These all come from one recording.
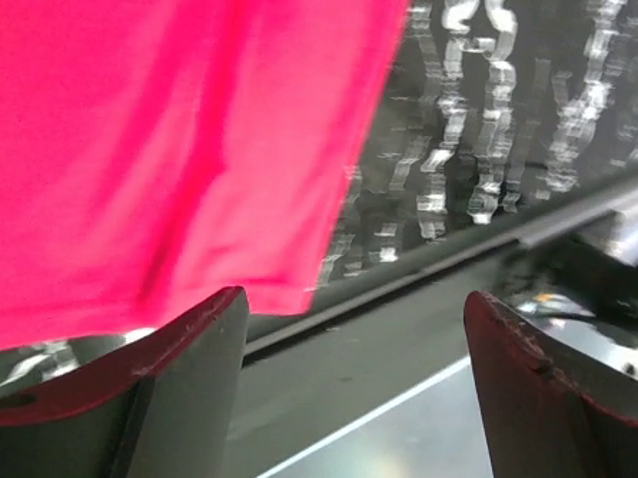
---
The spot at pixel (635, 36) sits 19.0 in from the camera.
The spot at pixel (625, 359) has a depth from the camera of 32.1 in.
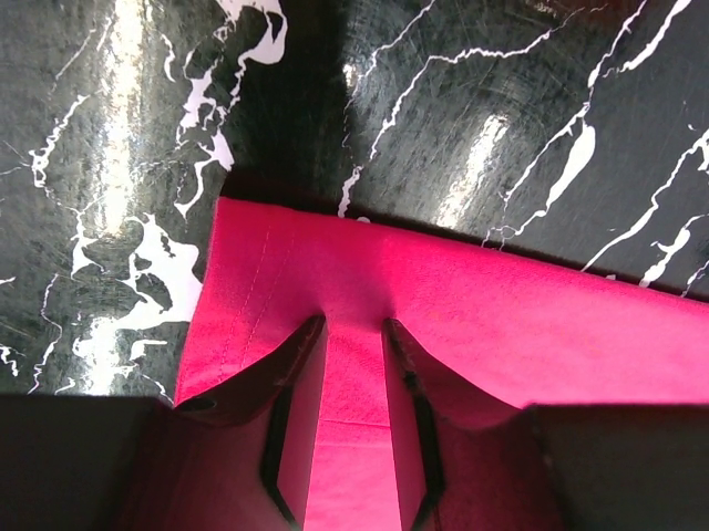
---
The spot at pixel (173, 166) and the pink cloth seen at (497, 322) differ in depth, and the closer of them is the spot at pixel (173, 166).
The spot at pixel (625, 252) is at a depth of 6.5 in.
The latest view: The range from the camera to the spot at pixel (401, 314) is 6.1 in.
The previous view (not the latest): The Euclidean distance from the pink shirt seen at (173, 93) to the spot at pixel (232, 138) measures 1.6 in.
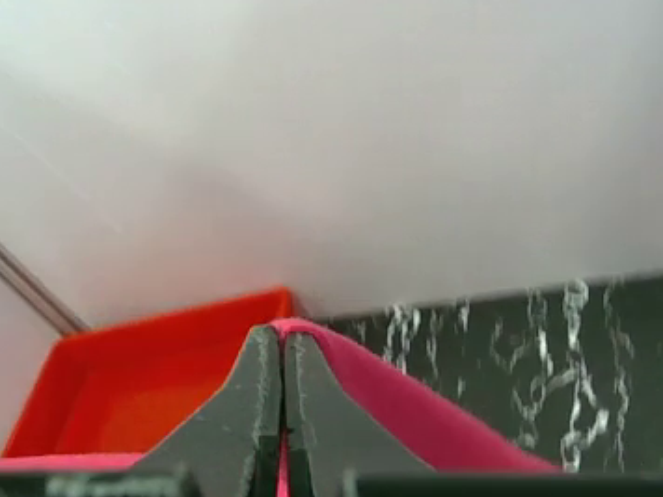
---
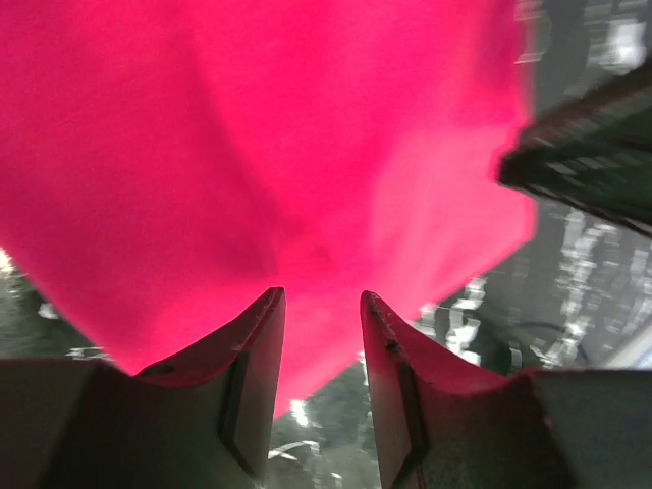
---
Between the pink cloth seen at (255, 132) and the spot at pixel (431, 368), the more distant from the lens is the pink cloth seen at (255, 132).
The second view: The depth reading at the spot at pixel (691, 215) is 6.3 in.
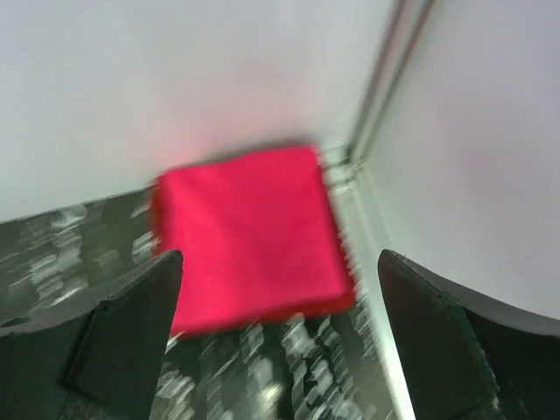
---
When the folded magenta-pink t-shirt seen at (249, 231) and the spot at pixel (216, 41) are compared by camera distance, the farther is the folded magenta-pink t-shirt seen at (249, 231).
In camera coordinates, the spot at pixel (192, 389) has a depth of 15.8 in.
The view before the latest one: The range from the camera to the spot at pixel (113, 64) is 4.2 in.
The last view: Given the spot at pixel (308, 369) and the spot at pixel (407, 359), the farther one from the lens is the spot at pixel (308, 369).
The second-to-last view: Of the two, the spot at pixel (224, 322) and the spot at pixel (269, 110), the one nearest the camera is the spot at pixel (269, 110).
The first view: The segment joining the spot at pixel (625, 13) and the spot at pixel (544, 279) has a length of 10.3 in.
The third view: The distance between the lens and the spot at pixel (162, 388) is 42.0 in.
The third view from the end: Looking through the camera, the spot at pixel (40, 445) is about 41.3 in away.
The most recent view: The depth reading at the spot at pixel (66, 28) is 9.3 in.
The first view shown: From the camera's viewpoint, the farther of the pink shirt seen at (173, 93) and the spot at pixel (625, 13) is the spot at pixel (625, 13).
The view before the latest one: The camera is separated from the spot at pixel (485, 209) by 8.3 in.
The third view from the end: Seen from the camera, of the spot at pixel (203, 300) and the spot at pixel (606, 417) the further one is the spot at pixel (203, 300).
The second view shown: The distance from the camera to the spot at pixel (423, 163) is 4.9 in.
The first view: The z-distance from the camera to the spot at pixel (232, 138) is 12.1 in.
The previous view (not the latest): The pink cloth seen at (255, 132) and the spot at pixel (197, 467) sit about 4.1 in from each other.
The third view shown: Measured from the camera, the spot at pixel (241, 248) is 37.2 in away.
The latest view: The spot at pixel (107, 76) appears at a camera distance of 11.2 in.
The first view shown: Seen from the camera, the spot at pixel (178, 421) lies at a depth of 3.8 in.
